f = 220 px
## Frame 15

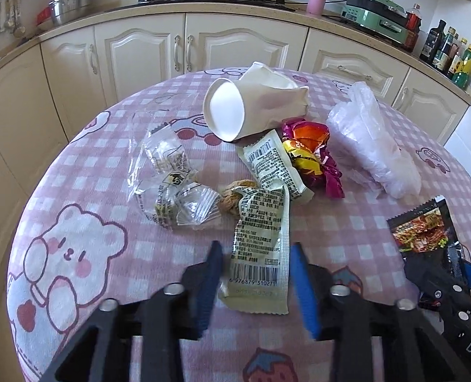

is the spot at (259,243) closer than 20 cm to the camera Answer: Yes
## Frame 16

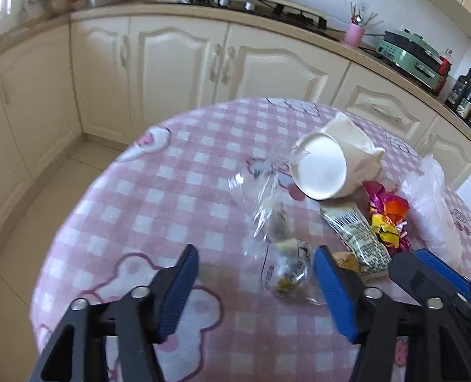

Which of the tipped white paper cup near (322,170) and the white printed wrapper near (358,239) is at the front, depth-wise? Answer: The white printed wrapper
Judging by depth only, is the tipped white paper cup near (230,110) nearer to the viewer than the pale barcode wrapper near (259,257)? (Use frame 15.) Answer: No
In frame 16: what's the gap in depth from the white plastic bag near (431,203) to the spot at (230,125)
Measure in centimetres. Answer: About 8.6 cm
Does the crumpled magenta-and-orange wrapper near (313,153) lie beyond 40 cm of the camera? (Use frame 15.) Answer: No
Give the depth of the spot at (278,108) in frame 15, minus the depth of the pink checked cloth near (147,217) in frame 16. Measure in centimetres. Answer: 4.3 cm
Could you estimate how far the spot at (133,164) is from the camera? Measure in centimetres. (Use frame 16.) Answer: About 16.7 cm
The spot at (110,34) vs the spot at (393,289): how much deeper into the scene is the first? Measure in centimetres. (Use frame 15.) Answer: About 49.4 cm
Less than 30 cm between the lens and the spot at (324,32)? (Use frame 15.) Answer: No
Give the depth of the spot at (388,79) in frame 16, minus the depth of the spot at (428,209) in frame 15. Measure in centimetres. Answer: 42.8 cm
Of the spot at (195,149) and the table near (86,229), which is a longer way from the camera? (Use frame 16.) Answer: The spot at (195,149)
